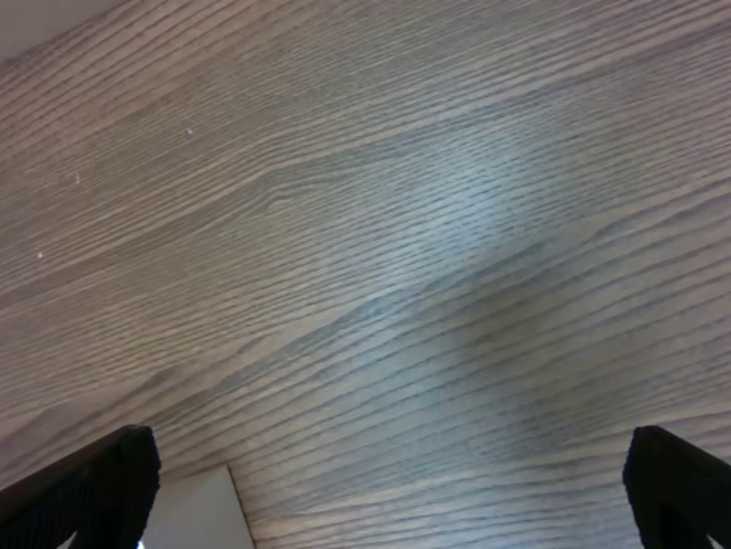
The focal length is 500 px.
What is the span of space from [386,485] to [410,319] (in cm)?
10.9

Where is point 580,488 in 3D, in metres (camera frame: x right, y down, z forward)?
(0.130, 0.129, 0.291)

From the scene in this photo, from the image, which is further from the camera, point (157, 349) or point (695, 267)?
point (157, 349)

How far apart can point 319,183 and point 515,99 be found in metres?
0.132

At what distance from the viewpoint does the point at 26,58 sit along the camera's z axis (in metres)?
0.366

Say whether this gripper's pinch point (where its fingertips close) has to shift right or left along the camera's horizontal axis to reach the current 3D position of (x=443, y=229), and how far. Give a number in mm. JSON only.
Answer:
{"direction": "right", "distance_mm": 45}

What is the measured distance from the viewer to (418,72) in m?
0.306

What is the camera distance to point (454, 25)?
11.80 inches

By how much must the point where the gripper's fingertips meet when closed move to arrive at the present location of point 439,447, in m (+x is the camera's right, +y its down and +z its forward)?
(0.043, 0.074, 0.215)

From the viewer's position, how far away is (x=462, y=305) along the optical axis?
0.996ft

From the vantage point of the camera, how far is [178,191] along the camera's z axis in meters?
0.345

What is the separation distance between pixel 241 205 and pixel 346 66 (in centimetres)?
11.4

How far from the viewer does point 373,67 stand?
31.2cm

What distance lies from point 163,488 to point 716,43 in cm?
45.0

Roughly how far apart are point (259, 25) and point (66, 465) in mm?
319

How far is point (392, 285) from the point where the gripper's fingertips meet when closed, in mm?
220

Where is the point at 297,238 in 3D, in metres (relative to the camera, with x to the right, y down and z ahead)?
(-0.044, -0.024, 0.326)

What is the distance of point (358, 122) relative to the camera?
31.5 cm

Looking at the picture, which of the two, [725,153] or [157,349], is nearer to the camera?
[725,153]

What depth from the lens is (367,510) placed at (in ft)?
1.053

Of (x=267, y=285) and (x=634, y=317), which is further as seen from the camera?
(x=267, y=285)

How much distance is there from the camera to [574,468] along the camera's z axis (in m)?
0.291

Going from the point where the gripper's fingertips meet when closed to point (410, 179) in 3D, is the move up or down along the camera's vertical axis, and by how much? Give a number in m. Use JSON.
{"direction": "up", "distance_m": 0.094}

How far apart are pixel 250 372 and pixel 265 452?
0.054m

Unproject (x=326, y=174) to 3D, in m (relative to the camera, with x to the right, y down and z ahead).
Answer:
(-0.025, -0.065, 0.321)
